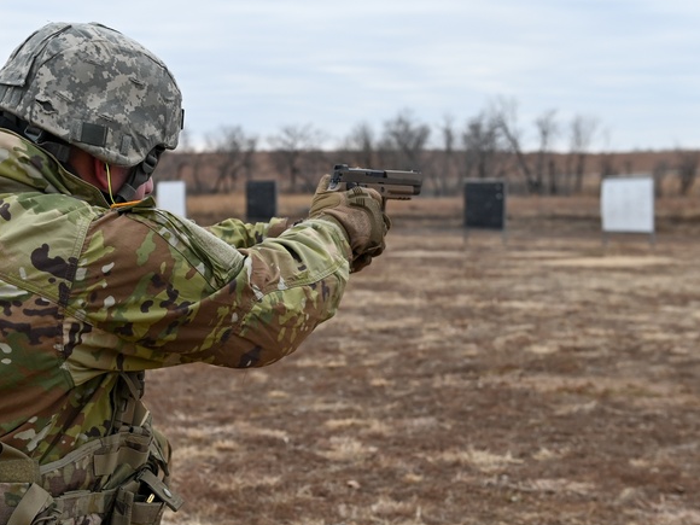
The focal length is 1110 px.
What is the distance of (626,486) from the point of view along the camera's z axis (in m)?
5.71

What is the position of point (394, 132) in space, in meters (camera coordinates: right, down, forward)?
(1.22, -3.66, 31.52)

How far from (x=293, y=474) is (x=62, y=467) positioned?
402 cm

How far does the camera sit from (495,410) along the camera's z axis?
7.52 meters

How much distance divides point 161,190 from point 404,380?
1833cm

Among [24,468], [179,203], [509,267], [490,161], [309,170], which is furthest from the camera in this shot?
[490,161]

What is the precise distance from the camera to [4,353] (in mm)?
1793

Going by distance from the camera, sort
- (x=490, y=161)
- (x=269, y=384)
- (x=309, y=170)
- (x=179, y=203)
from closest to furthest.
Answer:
(x=269, y=384) → (x=179, y=203) → (x=309, y=170) → (x=490, y=161)

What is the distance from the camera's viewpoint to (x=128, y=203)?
198 cm

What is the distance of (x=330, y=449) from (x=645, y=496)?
5.92ft

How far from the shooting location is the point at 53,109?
1961mm

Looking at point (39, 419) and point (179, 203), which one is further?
point (179, 203)

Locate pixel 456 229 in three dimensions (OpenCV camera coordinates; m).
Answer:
(2.90, -0.88, 30.69)

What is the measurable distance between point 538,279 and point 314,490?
37.2ft

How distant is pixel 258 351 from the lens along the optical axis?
196 cm

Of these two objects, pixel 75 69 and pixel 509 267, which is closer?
pixel 75 69

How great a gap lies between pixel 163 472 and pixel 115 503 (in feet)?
0.68

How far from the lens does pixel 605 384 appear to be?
8.45 m

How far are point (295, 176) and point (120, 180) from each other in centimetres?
3455

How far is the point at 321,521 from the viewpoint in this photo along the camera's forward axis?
16.4 feet

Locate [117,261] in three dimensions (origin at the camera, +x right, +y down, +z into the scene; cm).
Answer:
(-38, 0, 181)

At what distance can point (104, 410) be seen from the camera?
6.53ft

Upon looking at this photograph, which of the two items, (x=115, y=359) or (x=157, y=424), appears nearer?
(x=115, y=359)
